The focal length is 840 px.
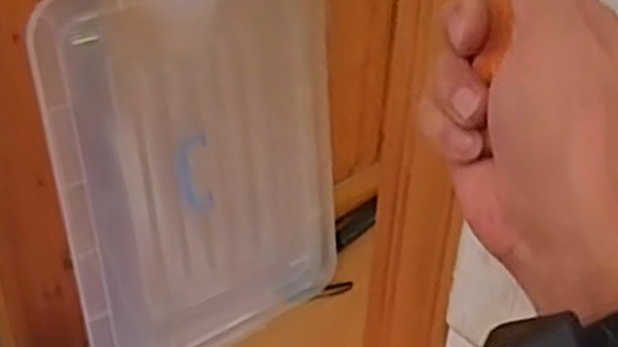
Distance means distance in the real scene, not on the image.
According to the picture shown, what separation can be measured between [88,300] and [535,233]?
117.8 centimetres

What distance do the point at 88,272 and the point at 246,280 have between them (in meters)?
0.33

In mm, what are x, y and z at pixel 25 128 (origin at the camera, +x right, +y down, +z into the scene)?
(-423, -67, 1251)

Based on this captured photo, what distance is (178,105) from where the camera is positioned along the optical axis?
1.37 m

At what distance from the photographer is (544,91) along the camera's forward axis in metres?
0.30

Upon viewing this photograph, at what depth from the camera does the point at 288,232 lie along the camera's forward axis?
5.349ft

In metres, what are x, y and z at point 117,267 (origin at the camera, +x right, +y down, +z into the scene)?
(-0.321, 0.157, 1.399)

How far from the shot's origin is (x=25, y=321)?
55.15 inches

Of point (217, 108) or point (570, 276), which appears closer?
point (570, 276)

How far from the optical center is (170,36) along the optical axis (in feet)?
4.30

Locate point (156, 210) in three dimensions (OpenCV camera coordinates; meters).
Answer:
(-0.258, 0.062, 1.420)

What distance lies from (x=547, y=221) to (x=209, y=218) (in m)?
1.22

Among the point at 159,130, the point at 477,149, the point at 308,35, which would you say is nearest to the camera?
the point at 477,149

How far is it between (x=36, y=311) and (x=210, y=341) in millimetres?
329

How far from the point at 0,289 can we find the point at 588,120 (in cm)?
125.8

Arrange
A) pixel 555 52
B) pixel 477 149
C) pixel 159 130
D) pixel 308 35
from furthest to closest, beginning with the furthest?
pixel 308 35, pixel 159 130, pixel 477 149, pixel 555 52

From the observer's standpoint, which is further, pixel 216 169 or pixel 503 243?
pixel 216 169

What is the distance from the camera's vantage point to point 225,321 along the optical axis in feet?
5.19

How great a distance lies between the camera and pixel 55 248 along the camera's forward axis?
1.38m

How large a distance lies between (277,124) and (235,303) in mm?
348

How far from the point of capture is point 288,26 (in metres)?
1.50

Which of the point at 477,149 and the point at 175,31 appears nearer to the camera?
the point at 477,149

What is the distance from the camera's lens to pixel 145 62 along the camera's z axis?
1.30 meters
